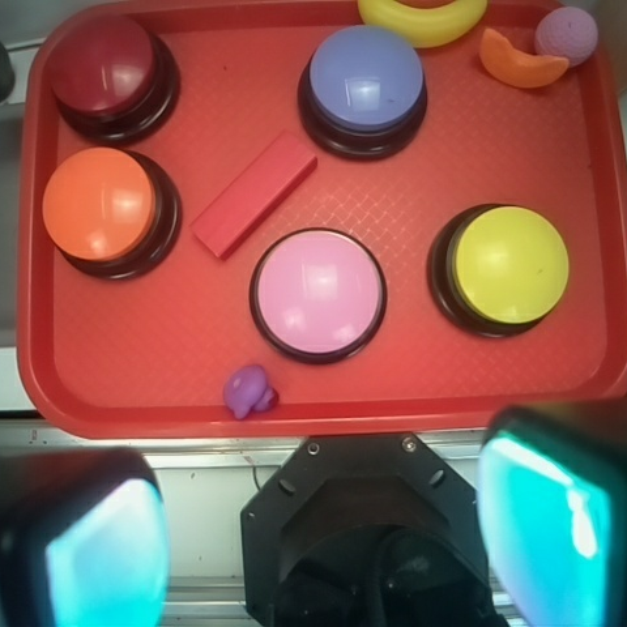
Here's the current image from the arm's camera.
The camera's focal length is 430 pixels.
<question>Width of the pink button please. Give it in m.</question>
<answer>Maybe 0.080 m.</answer>
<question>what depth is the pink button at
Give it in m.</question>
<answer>Roughly 0.255 m from the viewpoint.</answer>
